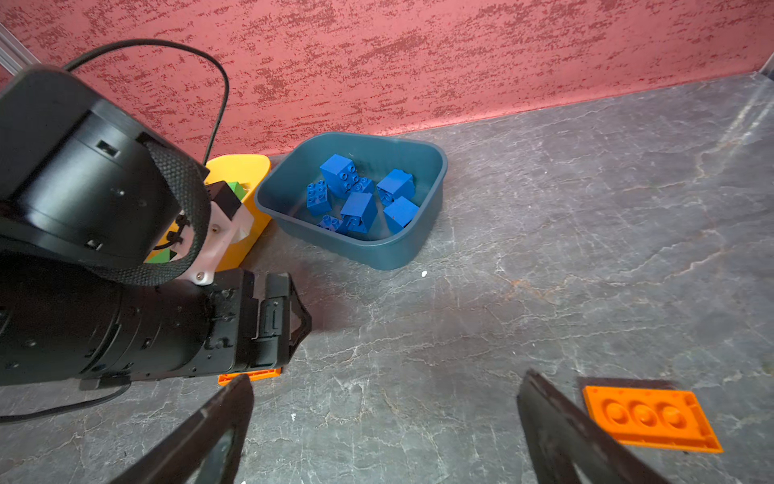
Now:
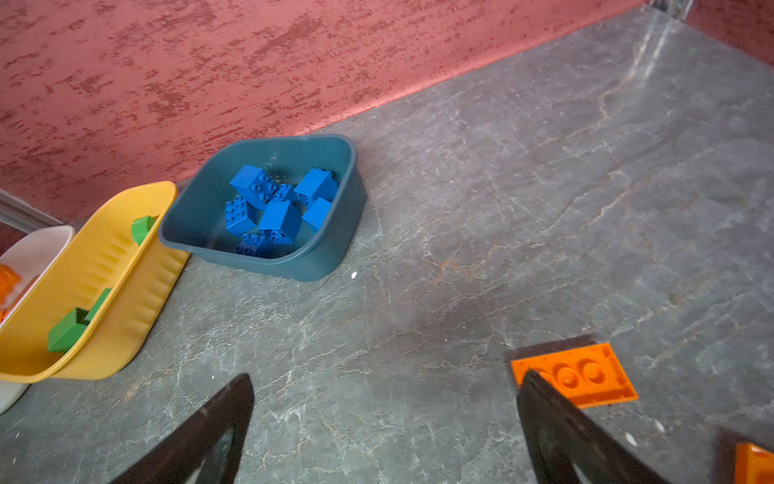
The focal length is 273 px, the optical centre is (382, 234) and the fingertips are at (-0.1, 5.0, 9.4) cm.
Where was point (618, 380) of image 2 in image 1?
[700, 430]
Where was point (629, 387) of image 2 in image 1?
[713, 439]
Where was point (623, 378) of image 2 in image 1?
[707, 429]
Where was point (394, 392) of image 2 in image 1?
[457, 389]
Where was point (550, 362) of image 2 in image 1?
[626, 397]
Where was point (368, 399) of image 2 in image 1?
[431, 389]
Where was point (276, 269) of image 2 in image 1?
[353, 253]
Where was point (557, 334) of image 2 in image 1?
[632, 373]
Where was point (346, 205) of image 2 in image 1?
[430, 210]
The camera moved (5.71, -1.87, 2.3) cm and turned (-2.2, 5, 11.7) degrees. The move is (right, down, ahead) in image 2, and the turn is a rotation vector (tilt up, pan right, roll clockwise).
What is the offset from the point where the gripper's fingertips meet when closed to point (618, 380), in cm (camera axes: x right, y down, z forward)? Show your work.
Match in image 1: (700, 430)
Lens distortion: small
Corrected for the turn = (700, 430) rotated by (2.2, -5, -11.7) degrees = (671, 340)
Parallax in x = 671 − 618 = 53 px
Pixels from centre = 671 − 382 = 289 px
Depth = (focal length × move right − pixels from centre × move ahead) ÷ parallax = (273 × 5.71 − 289 × 2.3) ÷ 53 = (1558.83 − 664.7) ÷ 53 = 894.13 ÷ 53 = 16.9 cm
Right of the camera ≈ 14.7 cm
Down from the camera ≈ 8.5 cm
From the fingertips = (right, down, depth) − fingertips = (14.7, 8.5, 16.9) − (-0.1, 5.0, 9.4) = (14.8, 3.5, 7.5) cm
Between the fingers? no
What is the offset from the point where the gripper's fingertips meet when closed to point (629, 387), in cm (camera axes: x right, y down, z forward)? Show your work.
Match in image 1: (713, 439)
Lens distortion: small
Corrected for the turn = (713, 439) rotated by (2.2, -5, -11.7) degrees = (682, 345)
Parallax in x = 682 − 629 = 53 px
Pixels from centre = 682 − 382 = 300 px
Depth = (focal length × move right − pixels from centre × move ahead) ÷ parallax = (273 × 5.71 − 300 × 2.3) ÷ 53 = (1558.83 − 690) ÷ 53 = 868.83 ÷ 53 = 16.4 cm
Right of the camera ≈ 15.0 cm
Down from the camera ≈ 8.6 cm
From the fingertips = (right, down, depth) − fingertips = (15.0, 8.6, 16.4) − (-0.1, 5.0, 9.4) = (15.1, 3.6, 7.0) cm
Between the fingers? no
